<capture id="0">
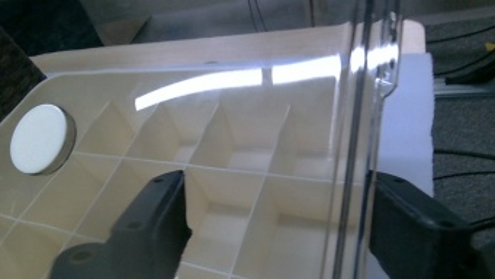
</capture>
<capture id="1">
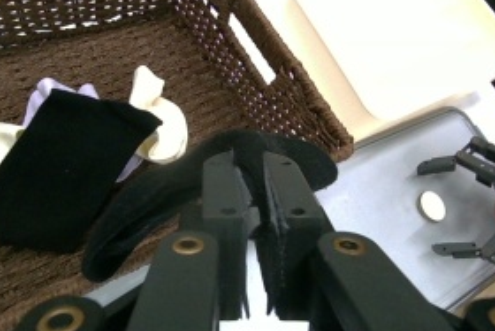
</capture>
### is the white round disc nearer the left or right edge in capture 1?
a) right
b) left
a

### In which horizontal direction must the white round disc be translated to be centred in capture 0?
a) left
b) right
b

